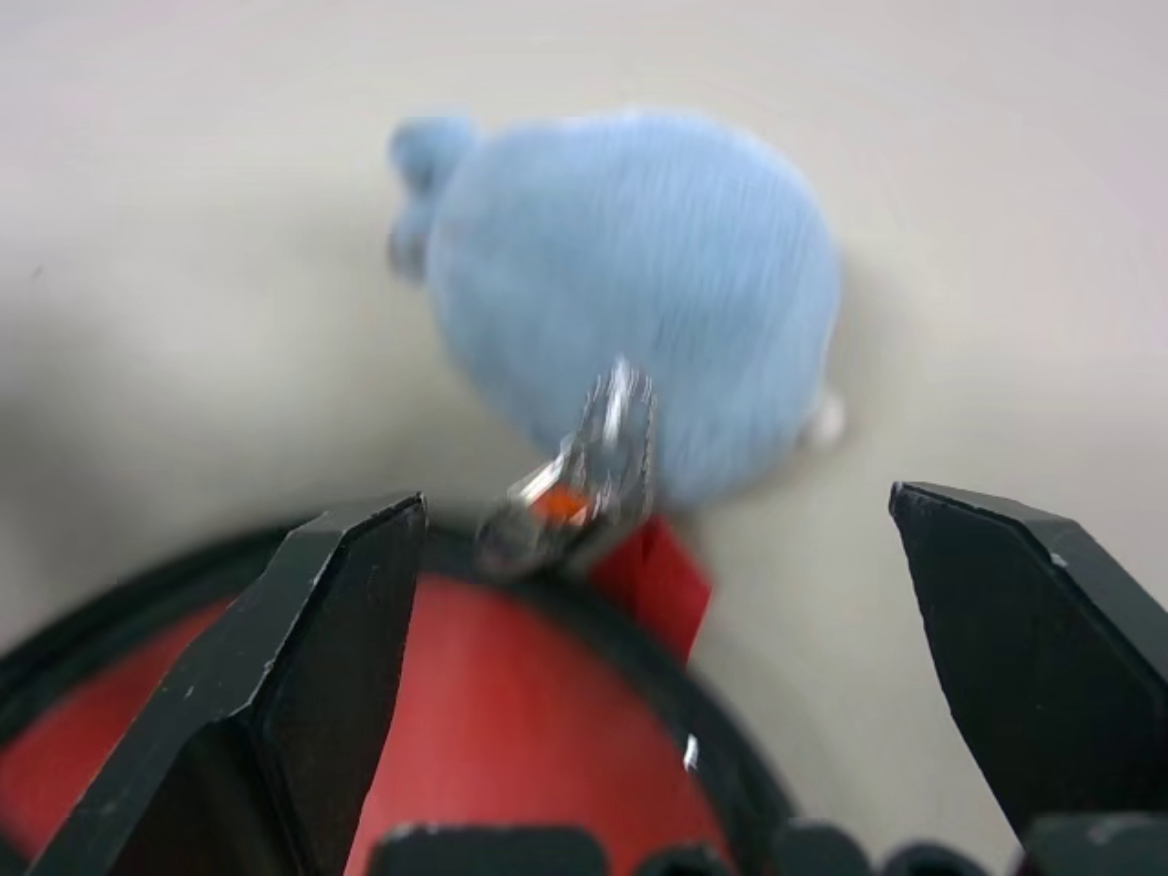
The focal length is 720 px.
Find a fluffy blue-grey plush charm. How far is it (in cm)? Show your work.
Position in the image: (650, 238)
Edge pixels: (436, 315), (836, 305)
Apparent size = √((836 - 436)² + (315 - 305)²) = 400 px
Real size ≈ 8.3 cm
Depth = focal length · real size / apparent size = 720 · 8.3 / 400 = 14.9 cm
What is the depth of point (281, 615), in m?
0.07
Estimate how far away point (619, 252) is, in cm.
13.8
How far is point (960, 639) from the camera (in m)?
0.09
